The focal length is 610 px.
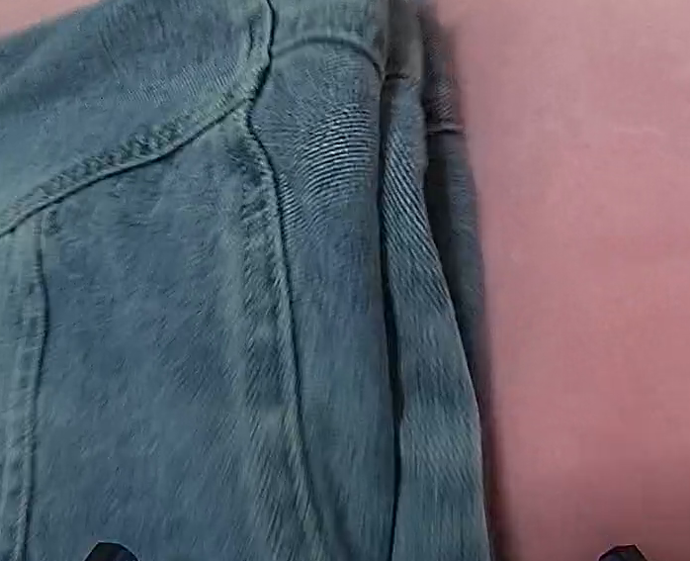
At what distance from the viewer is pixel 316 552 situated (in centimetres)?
11.6

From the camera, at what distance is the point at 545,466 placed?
112 mm

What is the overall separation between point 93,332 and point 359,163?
0.288 feet

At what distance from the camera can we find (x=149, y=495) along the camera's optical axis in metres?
0.136

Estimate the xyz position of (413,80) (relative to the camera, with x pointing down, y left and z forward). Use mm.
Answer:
(-53, -18, 151)

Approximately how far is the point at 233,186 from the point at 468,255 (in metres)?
0.060

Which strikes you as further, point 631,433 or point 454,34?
point 454,34

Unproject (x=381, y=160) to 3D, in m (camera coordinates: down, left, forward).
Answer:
(-0.028, -0.008, 0.139)

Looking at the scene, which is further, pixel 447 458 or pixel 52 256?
pixel 52 256

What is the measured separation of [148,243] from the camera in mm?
160

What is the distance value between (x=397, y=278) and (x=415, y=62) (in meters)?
0.065

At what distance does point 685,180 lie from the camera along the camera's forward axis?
0.124m

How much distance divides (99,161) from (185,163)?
0.127 ft

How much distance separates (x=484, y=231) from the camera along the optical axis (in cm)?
13.7

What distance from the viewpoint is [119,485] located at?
0.460 feet

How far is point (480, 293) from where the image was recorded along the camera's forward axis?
0.132 meters

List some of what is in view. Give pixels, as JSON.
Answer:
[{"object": "folded jeans", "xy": [183, 346]}]

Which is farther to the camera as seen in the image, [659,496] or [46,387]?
[46,387]
